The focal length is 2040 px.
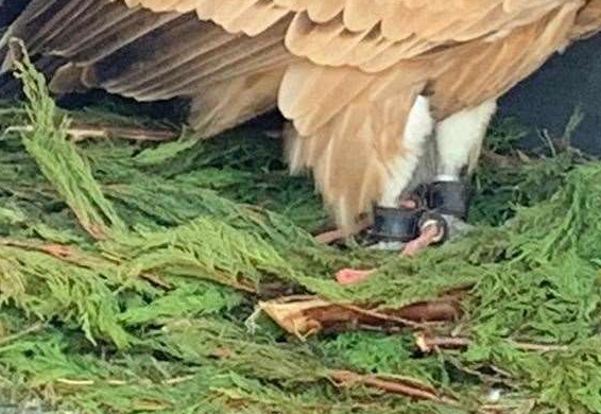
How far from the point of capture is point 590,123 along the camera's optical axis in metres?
3.10

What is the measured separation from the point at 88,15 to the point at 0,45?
16cm

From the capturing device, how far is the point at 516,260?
86.1 inches

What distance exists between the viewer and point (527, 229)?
7.51ft

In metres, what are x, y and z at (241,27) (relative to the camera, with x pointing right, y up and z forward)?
(-0.07, 0.23, 2.59)

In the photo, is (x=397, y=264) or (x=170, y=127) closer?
(x=397, y=264)

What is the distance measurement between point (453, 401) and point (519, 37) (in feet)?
2.10

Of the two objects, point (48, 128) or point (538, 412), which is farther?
point (48, 128)

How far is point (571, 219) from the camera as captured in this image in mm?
2234

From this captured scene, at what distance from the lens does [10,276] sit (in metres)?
2.30

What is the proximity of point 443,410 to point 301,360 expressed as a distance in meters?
0.17

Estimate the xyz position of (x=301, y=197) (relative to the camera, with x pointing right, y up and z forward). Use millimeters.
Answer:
(1, 12, 2770)

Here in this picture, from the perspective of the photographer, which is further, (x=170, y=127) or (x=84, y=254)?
(x=170, y=127)

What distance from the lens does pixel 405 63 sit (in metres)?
2.57

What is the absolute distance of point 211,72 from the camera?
8.63ft

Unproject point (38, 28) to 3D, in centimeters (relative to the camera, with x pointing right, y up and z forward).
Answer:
(-35, 24, 273)

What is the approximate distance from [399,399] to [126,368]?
31cm

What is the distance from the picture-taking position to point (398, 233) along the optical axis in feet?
8.56

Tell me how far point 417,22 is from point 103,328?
0.58 meters

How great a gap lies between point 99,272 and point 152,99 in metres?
0.43

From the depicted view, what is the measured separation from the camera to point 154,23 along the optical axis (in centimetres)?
264
